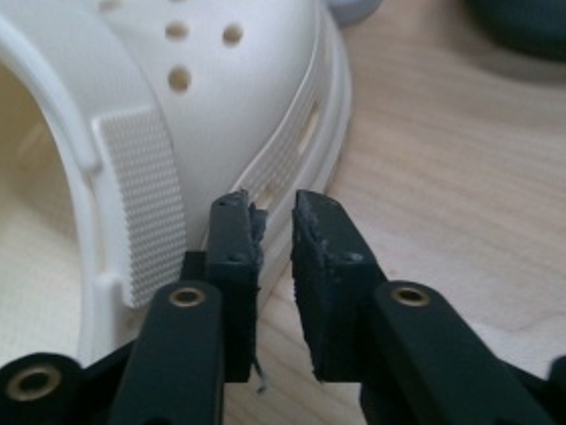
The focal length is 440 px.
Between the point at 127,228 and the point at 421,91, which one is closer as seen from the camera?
the point at 127,228

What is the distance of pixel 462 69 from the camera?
18.3 centimetres

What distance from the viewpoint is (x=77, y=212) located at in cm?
8.0

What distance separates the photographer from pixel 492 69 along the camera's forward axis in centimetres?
18.2

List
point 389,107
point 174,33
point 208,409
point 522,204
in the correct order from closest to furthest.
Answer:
point 208,409
point 174,33
point 522,204
point 389,107

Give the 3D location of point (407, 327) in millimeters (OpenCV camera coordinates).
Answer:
(18, 16, 65)

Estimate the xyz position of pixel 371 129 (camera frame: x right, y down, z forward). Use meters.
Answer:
(0.034, -0.033, 0.176)

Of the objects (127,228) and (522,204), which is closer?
(127,228)

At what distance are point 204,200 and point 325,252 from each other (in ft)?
0.104

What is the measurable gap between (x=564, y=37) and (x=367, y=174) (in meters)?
0.082

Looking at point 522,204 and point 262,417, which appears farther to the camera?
point 522,204

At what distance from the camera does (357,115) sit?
180mm

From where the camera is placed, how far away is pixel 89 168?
0.075 meters

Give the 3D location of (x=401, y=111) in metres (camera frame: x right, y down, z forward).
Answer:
(0.046, -0.040, 0.178)

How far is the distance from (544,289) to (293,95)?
0.321 ft

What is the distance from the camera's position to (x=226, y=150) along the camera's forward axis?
0.339 ft

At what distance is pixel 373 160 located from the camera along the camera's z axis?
6.71 inches

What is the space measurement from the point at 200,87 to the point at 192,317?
7.2 cm

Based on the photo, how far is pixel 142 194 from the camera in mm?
81

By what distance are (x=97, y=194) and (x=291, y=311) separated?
8.8 cm

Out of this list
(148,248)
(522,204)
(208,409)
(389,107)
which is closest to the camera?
(208,409)

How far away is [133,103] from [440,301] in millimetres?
64

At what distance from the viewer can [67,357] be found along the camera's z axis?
0.191ft
